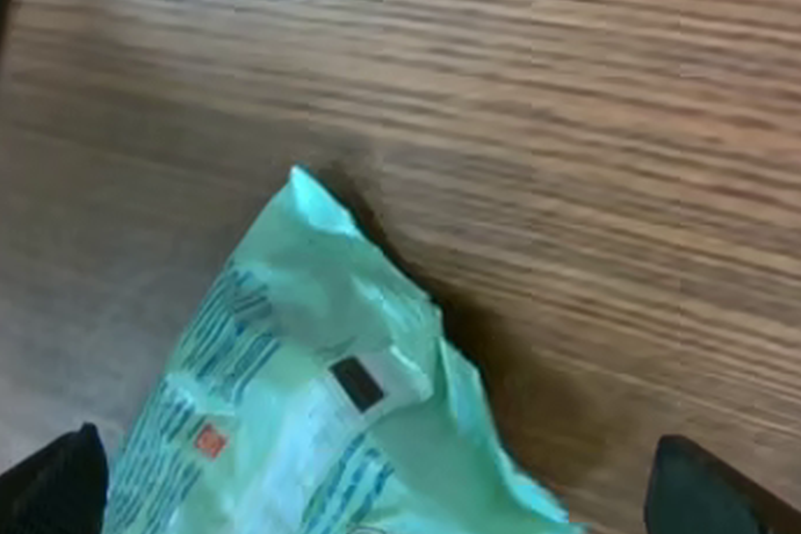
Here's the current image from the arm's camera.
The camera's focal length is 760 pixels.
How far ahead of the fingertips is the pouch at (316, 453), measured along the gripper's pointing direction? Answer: roughly 2 cm
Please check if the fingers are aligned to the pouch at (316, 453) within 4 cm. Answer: yes
